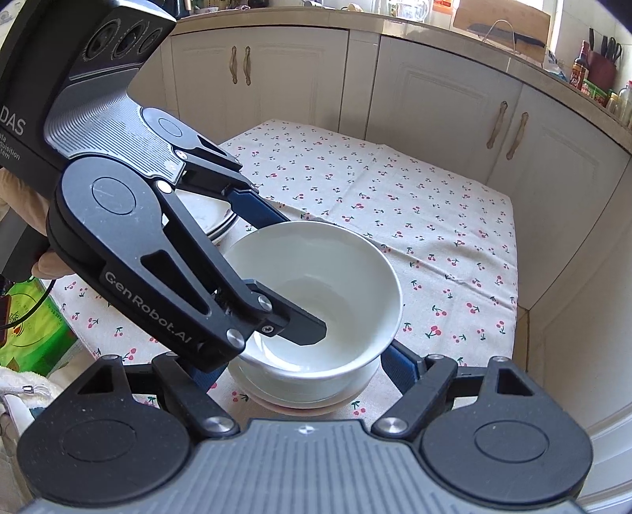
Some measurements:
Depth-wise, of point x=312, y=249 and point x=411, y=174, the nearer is point x=312, y=249.
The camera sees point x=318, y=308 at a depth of 18.6 cm.
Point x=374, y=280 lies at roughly 16.5 cm from the camera.
